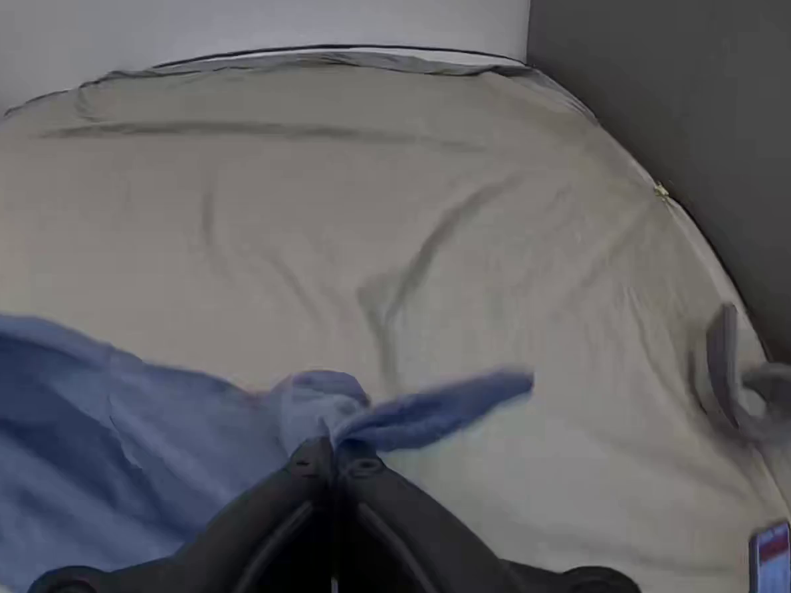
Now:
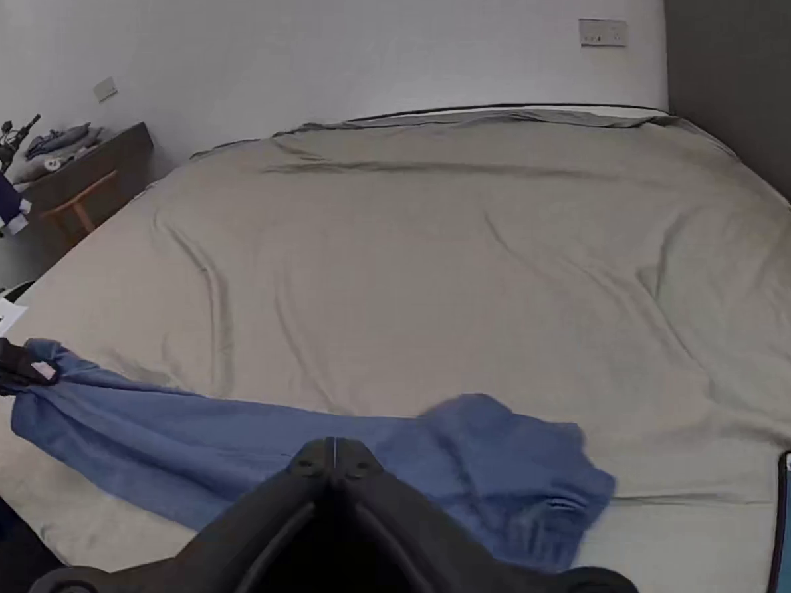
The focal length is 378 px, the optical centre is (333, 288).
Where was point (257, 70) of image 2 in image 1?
[67, 17]
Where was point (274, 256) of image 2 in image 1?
[2, 249]
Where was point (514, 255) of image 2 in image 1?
[212, 246]
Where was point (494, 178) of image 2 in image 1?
[249, 137]
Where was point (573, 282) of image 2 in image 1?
[268, 286]
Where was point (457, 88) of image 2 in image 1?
[274, 29]
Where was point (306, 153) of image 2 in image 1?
[90, 110]
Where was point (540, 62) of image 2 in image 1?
[371, 1]
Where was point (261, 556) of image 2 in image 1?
on the gripper
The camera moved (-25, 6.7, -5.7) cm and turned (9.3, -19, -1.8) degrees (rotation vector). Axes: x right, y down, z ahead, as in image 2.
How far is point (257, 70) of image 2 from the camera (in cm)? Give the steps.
Match in image 1: (67, 17)
Lens distortion: too large to triangulate
Estimated depth: about 135.9 cm
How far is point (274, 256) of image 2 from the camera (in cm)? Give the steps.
Match in image 1: (2, 249)
Lens distortion: too large to triangulate
Estimated depth: about 66.3 cm
